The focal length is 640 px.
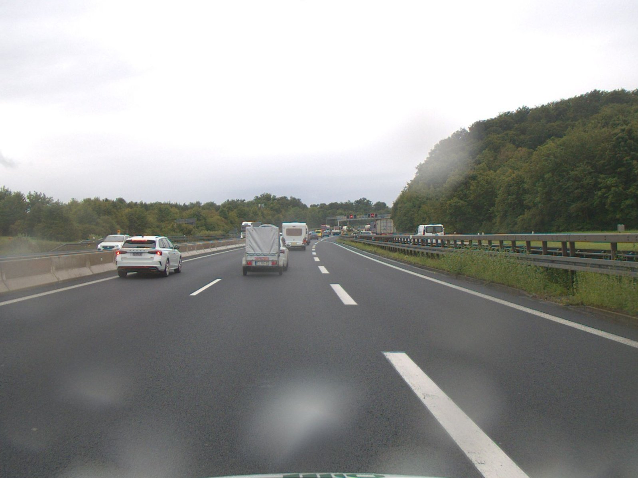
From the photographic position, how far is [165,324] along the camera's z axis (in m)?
11.1

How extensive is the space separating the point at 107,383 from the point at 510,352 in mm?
5033

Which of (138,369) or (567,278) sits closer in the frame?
(138,369)

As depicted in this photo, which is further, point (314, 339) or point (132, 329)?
point (132, 329)

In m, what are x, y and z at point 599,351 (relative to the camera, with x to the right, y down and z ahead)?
(3.75, 1.44, 8.74)

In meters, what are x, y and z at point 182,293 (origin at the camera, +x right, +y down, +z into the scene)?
(-3.61, 1.39, 16.95)

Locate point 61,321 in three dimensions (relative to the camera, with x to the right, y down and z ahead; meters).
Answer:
(-4.58, 1.40, 11.35)

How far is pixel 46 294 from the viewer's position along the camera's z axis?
16.5 metres

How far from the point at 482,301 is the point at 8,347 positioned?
33.7ft

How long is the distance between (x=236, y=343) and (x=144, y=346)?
1.26m

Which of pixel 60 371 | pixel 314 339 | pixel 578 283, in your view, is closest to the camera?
pixel 60 371

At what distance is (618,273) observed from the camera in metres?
13.7

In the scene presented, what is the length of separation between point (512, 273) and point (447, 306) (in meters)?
5.85

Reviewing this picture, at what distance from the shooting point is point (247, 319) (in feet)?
38.5

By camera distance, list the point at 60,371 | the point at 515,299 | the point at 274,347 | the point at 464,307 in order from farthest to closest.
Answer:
the point at 515,299 → the point at 464,307 → the point at 274,347 → the point at 60,371

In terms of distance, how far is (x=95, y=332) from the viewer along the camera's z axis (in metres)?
10.1

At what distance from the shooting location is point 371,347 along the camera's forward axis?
892 centimetres

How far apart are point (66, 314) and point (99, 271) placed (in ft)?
40.6

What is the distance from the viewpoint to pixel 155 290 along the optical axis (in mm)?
18068

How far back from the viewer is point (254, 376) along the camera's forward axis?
709 centimetres

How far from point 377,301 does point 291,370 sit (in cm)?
789

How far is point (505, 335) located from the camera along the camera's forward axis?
10.1 meters

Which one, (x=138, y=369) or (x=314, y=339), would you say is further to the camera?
(x=314, y=339)
